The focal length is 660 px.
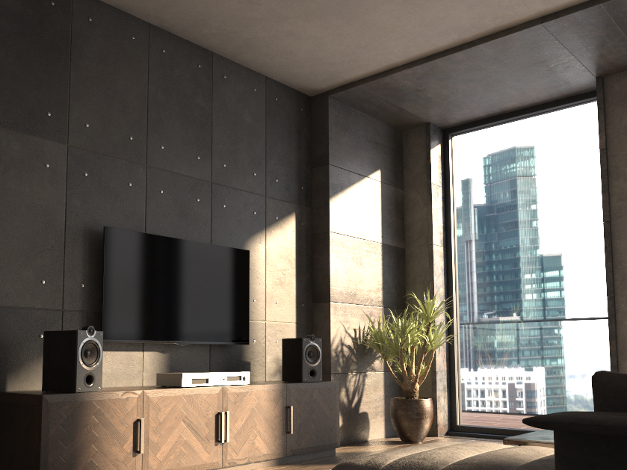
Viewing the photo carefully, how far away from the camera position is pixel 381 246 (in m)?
6.26

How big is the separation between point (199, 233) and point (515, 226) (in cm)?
301

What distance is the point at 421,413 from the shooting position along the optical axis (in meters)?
5.49

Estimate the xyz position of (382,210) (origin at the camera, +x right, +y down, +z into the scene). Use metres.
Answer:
(0.65, -0.23, 6.34)

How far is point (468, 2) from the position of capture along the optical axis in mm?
4535

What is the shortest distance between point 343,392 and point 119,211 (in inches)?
97.2

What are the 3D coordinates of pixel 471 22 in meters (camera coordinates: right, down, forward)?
(1.10, -1.47, 4.78)

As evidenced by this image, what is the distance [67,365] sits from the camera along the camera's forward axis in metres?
3.38

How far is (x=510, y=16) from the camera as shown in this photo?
4715 millimetres

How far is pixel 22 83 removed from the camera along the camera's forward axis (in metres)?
3.90

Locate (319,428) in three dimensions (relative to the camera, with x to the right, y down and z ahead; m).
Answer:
(0.05, 1.42, 4.75)

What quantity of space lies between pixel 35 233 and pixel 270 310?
6.65ft

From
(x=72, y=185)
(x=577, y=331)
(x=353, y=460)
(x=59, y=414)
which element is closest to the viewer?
(x=353, y=460)

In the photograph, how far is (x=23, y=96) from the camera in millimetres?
3894

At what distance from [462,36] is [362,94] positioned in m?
1.14

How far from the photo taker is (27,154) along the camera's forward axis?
386cm

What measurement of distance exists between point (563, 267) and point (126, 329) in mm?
3787

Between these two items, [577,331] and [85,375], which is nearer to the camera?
[85,375]

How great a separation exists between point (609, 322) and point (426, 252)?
179 centimetres

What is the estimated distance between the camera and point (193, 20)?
469 cm

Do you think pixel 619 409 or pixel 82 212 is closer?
pixel 619 409

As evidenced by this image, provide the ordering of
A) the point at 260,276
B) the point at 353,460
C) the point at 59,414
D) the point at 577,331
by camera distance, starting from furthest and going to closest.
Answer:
the point at 577,331 → the point at 260,276 → the point at 59,414 → the point at 353,460
